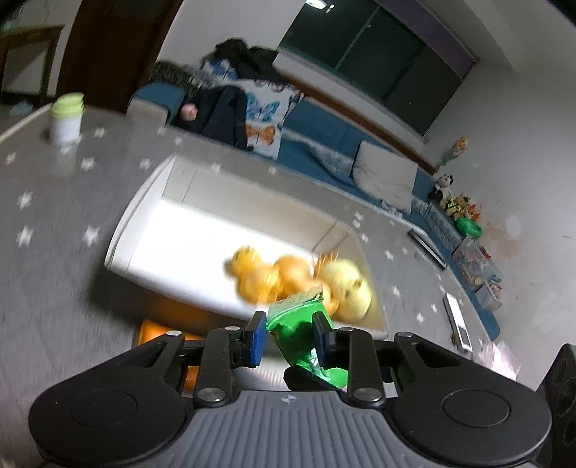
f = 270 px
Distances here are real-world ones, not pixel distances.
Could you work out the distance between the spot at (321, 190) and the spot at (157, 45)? 175.7 cm
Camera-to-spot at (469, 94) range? 213.5 cm
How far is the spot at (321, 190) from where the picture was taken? 63.2 cm
